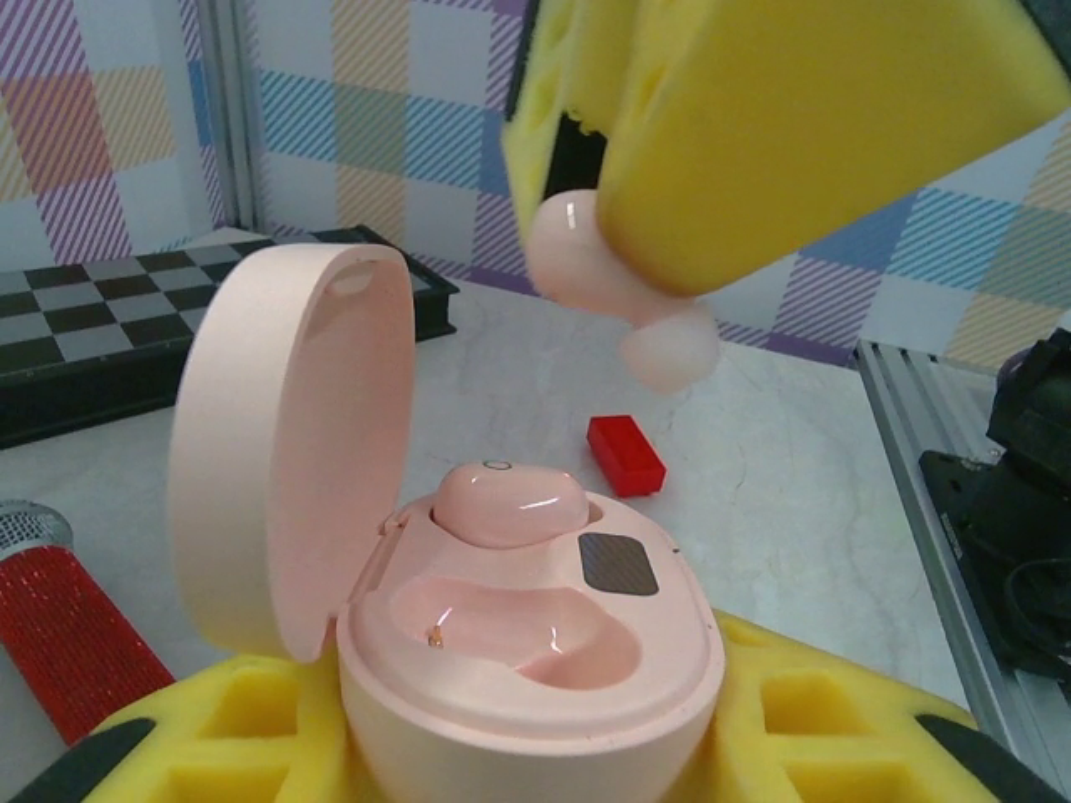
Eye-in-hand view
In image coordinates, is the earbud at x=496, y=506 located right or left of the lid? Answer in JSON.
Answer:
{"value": "right"}
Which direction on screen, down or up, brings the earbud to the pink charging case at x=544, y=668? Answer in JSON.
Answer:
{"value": "down"}
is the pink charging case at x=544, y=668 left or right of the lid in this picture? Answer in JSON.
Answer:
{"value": "right"}
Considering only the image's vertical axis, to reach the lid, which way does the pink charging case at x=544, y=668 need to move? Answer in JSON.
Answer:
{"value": "up"}
